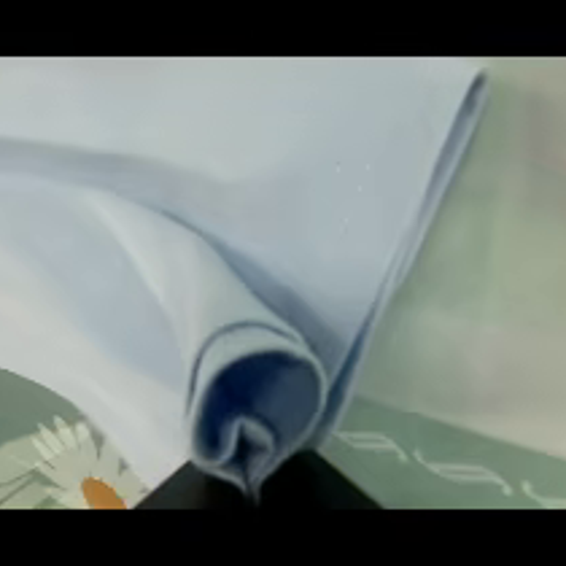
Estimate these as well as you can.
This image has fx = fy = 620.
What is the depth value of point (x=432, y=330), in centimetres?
about 20.1 centimetres

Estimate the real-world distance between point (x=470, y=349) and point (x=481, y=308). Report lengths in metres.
about 0.015 metres

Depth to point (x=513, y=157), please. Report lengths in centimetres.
about 16.3 centimetres

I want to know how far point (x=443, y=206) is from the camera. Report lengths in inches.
about 7.1 inches

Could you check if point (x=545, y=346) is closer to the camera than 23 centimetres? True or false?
true

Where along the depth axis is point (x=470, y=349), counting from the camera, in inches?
about 7.7 inches

